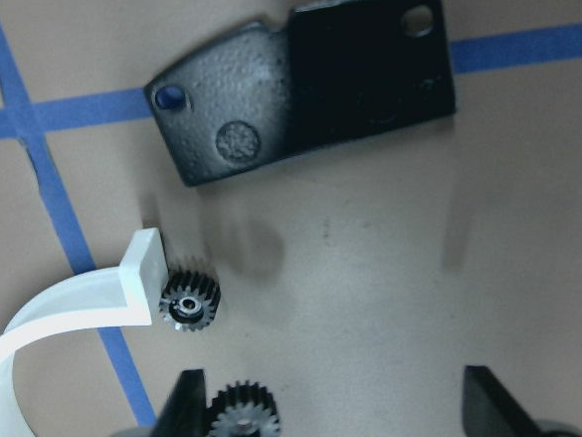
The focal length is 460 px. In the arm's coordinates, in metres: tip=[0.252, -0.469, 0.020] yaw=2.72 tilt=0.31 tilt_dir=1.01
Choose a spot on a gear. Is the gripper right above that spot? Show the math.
Gear: at (190, 298)
Going straight down, the gripper lands at: (330, 327)
Gap right in the picture: about -0.052 m
Gap up in the picture: about 0.021 m
Picture right, in the arm's axes = (cos(yaw), sin(yaw)) = (cos(2.72), sin(2.72)) = (-0.912, 0.409)
Picture up, in the arm's axes = (-sin(yaw), cos(yaw)) = (-0.409, -0.912)
Move = gap right * picture right + gap up * picture up = -0.052 * (-0.912, 0.409) + 0.021 * (-0.409, -0.912) = (0.039, -0.040) m
New position = tip + move = (0.252, -0.469) + (0.039, -0.040) = (0.291, -0.509) m
Length of the move = sqrt(0.039^2 + (-0.040)^2) = 0.056 m
Lined up (within 0.02 m)? 0.056 >= 0.02, so no
